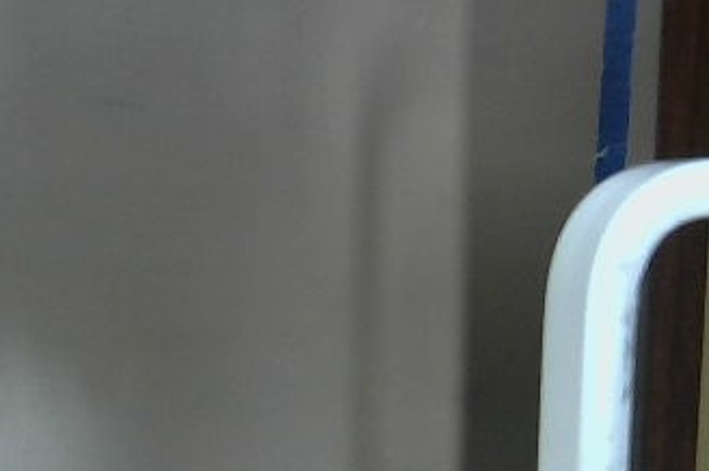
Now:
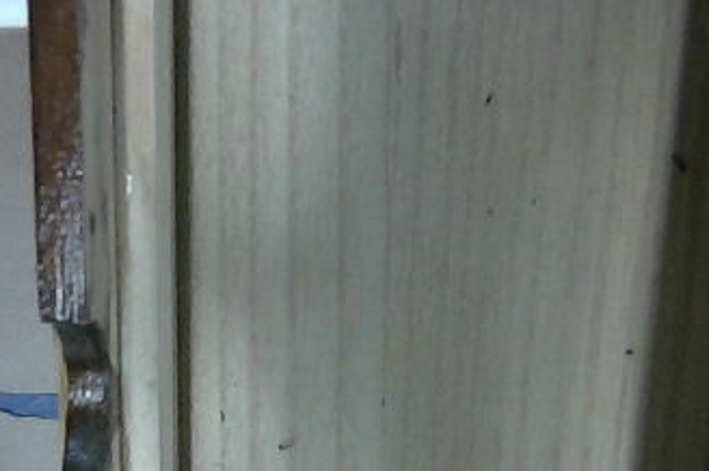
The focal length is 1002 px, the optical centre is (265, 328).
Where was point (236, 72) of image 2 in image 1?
out of view
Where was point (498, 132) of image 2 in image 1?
out of view
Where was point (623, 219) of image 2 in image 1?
out of view
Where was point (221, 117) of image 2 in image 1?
out of view
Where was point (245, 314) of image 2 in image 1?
out of view
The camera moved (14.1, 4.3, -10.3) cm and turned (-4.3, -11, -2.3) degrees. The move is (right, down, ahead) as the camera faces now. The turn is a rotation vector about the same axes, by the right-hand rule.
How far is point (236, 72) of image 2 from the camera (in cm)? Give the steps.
In image 1: out of view, so can't triangulate
Depth by eye: about 25.3 cm
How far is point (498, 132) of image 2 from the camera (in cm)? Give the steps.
In image 1: out of view, so can't triangulate
Depth by eye: about 25.7 cm
